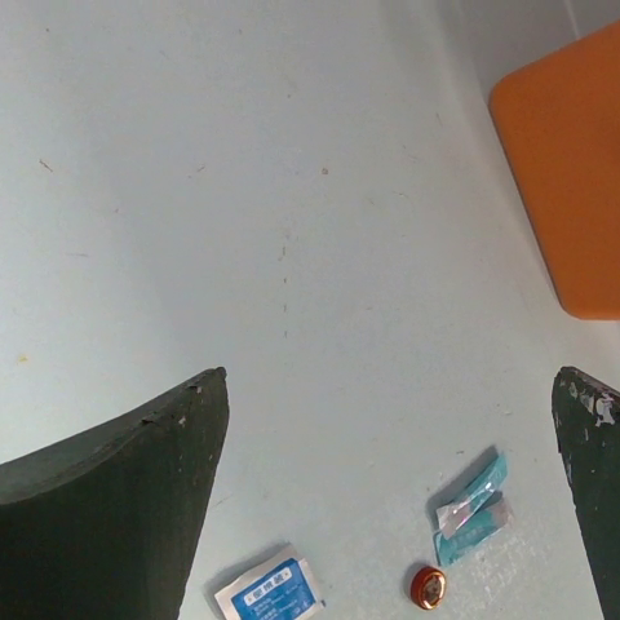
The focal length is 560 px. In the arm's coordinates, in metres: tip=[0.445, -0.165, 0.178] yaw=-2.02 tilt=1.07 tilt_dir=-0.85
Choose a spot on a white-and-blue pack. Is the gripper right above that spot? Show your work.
White-and-blue pack: at (274, 593)
Where the gripper would land: (199, 366)
Gap right in the image ≈ 0.043 m
Gap up in the image ≈ -0.124 m
Image right, in the arm's axes = (cos(yaw), sin(yaw)) = (cos(-2.02), sin(-2.02)) = (-0.434, -0.901)
Image up, in the arm's axes = (-sin(yaw), cos(yaw)) = (0.901, -0.434)
Move = gap right × image right + gap up × image up = 0.043 × (-0.434, -0.901) + (-0.124) × (0.901, -0.434) = (-0.130, 0.015) m
New position = tip + move = (0.445, -0.165) + (-0.130, 0.015) = (0.315, -0.150) m
Distance to move = √((-0.130)² + 0.015²) = 0.131 m
Lined up (within 0.02 m)? 0.131 ≥ 0.02, so no
